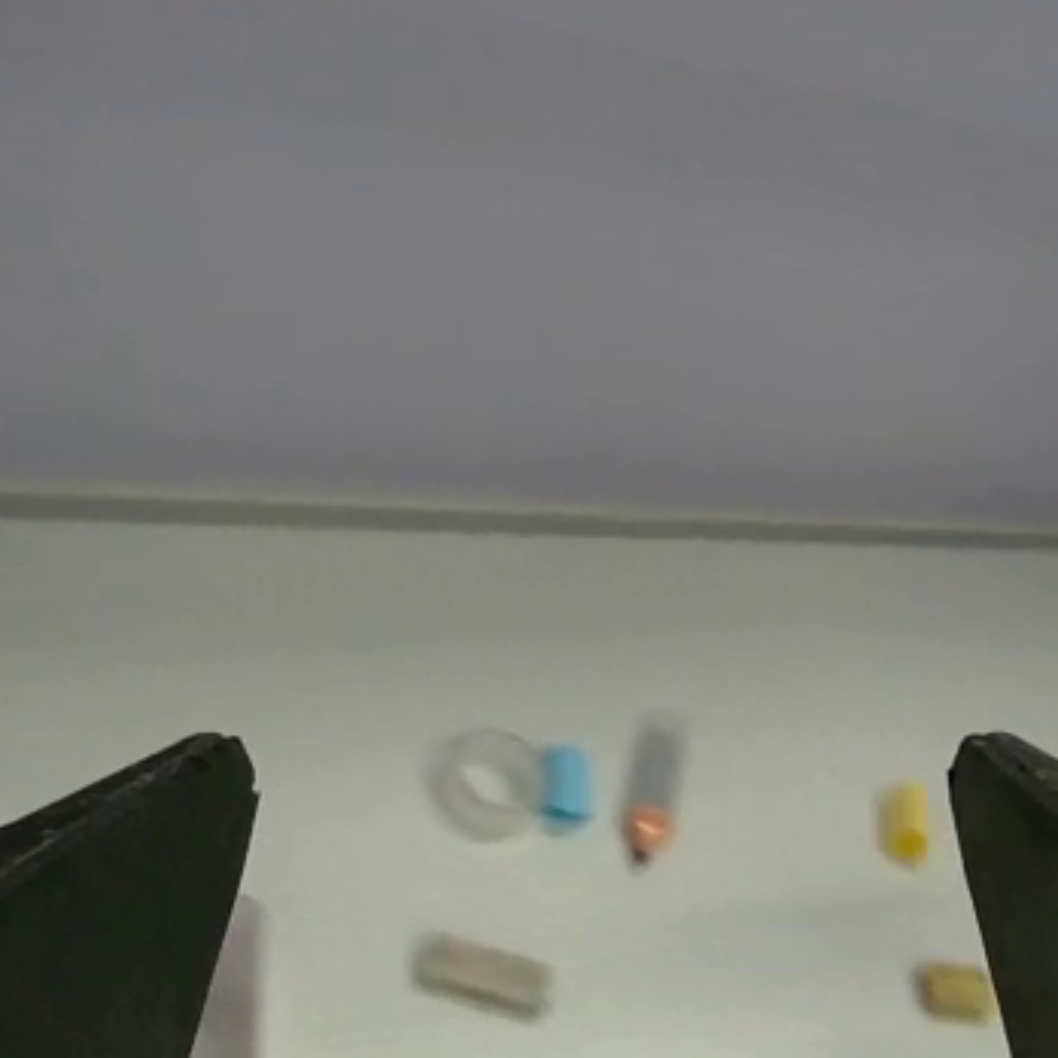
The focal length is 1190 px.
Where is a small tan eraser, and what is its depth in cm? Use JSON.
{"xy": [497, 980], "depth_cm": 49.8}
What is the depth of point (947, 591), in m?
0.827
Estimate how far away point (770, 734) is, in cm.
67.0
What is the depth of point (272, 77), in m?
0.537
